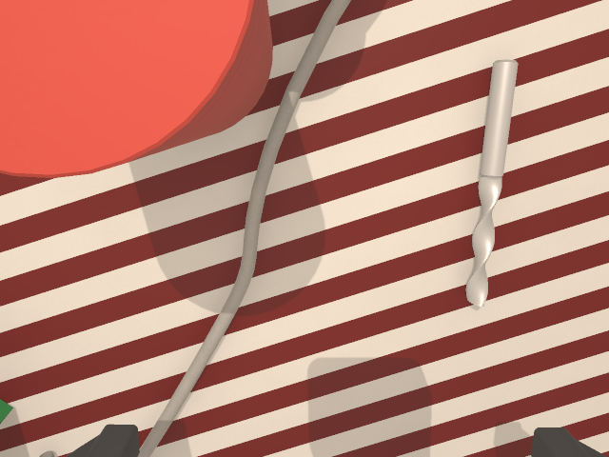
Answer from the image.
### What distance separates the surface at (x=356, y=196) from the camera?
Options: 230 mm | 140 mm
140 mm

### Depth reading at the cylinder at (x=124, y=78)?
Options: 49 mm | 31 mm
49 mm

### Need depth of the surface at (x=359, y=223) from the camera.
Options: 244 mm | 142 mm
142 mm

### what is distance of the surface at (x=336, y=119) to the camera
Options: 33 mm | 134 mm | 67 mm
134 mm

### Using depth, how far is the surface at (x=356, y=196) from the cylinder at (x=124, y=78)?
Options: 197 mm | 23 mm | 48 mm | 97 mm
97 mm

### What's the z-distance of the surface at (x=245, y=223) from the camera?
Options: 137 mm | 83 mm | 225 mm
137 mm

